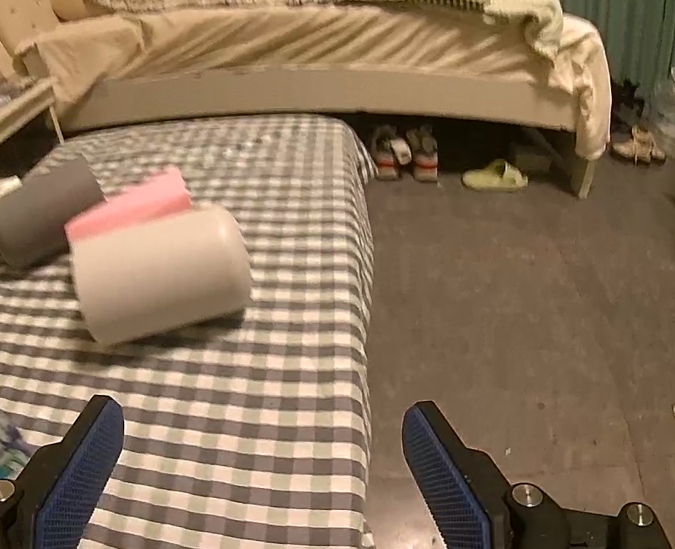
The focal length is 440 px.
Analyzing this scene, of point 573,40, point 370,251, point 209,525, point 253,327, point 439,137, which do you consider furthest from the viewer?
point 439,137

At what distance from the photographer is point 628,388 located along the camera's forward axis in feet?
2.660

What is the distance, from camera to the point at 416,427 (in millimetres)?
107

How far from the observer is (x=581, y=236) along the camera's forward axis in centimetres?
121.2

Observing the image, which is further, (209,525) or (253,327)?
(253,327)

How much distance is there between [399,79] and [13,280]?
111.0cm

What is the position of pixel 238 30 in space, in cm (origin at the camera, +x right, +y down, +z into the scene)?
(-25.5, -69.5, 107.9)

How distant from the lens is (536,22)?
1001 mm

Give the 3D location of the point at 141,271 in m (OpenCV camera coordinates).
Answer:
(-0.108, -0.002, 0.226)

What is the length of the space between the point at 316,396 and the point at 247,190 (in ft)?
0.743

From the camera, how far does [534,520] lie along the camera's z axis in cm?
6.8

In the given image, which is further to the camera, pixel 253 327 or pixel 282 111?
pixel 282 111

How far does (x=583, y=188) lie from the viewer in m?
1.359

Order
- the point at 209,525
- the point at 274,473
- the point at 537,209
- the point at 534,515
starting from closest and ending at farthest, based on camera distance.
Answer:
the point at 534,515
the point at 209,525
the point at 274,473
the point at 537,209

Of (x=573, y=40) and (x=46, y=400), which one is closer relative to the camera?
(x=46, y=400)

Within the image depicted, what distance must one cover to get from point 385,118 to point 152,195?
1276 mm

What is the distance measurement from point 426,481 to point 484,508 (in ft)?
0.086

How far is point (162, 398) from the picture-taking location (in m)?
0.229

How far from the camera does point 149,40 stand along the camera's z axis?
1.084m

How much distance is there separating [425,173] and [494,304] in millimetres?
554

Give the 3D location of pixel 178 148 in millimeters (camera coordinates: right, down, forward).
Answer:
(-178, -147, 463)

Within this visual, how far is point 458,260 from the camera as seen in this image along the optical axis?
3.645 feet

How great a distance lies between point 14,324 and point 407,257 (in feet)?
3.146
